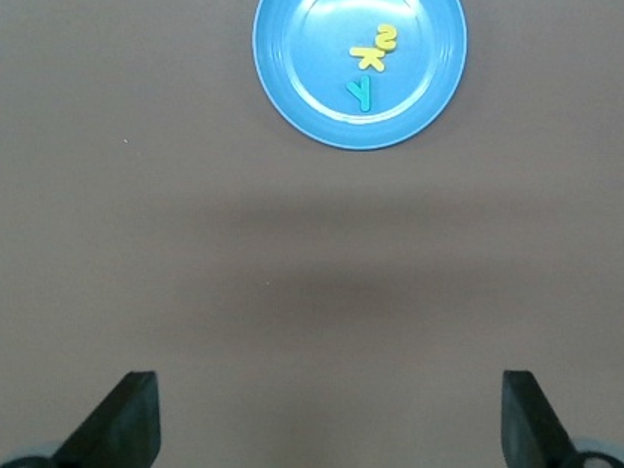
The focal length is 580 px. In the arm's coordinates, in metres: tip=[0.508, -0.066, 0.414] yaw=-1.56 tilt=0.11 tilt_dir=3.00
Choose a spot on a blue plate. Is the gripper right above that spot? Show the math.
Blue plate: pixel (359, 21)
Going straight down, the gripper lands at: (365, 146)
Error right in the image ≈ -0.005 m
Error up in the image ≈ 0.117 m
Image right, in the arm's axes = (cos(yaw), sin(yaw)) = (cos(-1.56), sin(-1.56)) = (0.011, -1.000)
Image up, in the arm's axes = (-sin(yaw), cos(yaw)) = (1.000, 0.011)
Move = error right × image right + error up × image up = -0.005 × (0.011, -1.000) + 0.117 × (1.000, 0.011) = (0.117, 0.006) m
New position = tip + move = (0.508, -0.066) + (0.117, 0.006) = (0.625, -0.060) m
Length of the move = √(0.117² + 0.006²) = 0.117 m
Lined up (within 0.02 m)? 0.117 ≥ 0.02, so no
